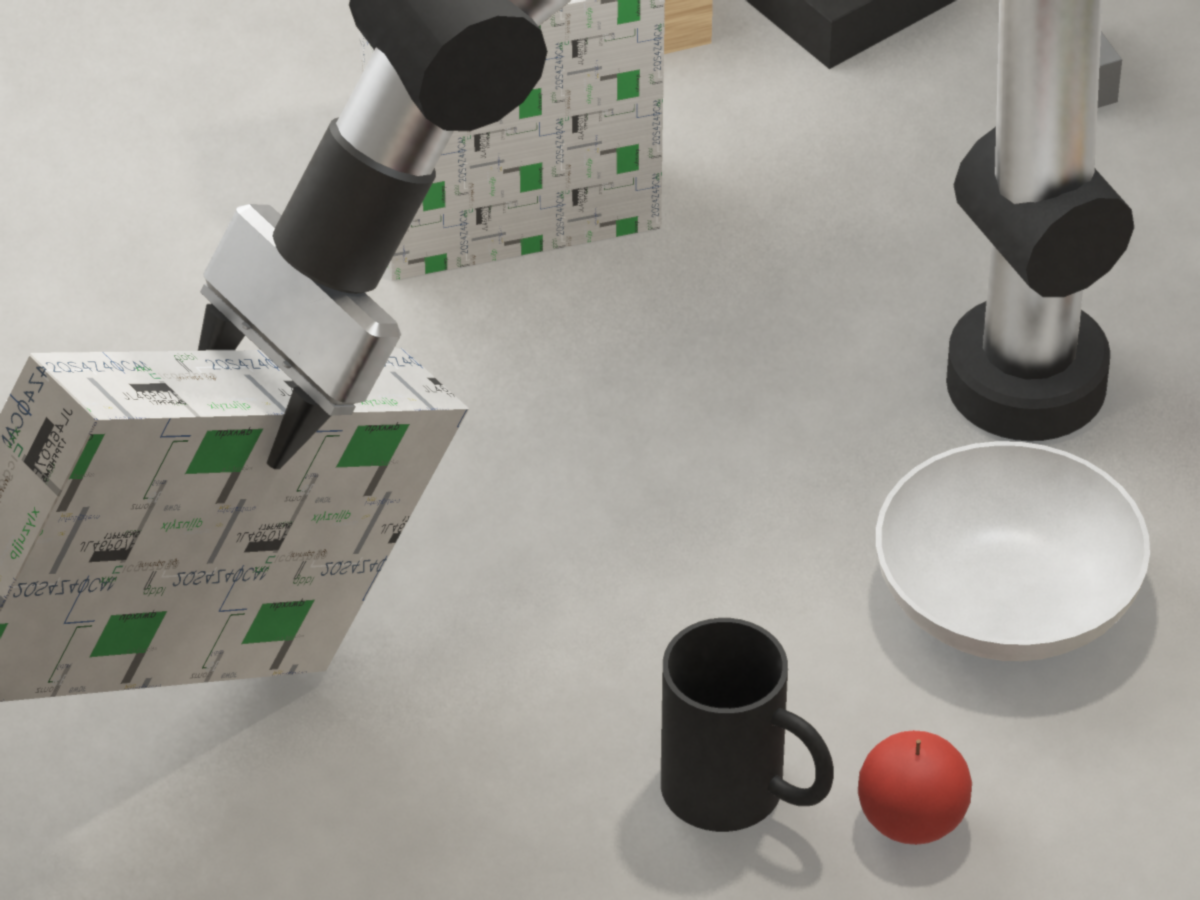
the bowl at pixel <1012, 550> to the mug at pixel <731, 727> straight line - 27 cm.
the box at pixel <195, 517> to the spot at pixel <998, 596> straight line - 49 cm.
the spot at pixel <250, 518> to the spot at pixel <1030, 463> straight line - 48 cm.
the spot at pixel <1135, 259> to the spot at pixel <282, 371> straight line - 62 cm.
